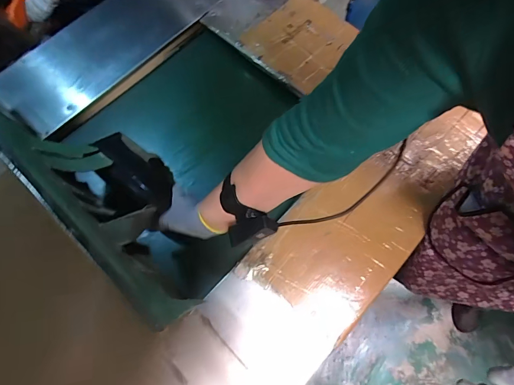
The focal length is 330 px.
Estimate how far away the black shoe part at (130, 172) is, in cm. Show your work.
Endpoints: (96, 140), (170, 206)
Real size ≈ 20.7 cm
Size in the image = √((170 − 96)² + (206 − 140)²) = 99 px
Distance from the camera = focal length × real size / size in the image = 330 × 20.7 / 99 = 69.0 cm
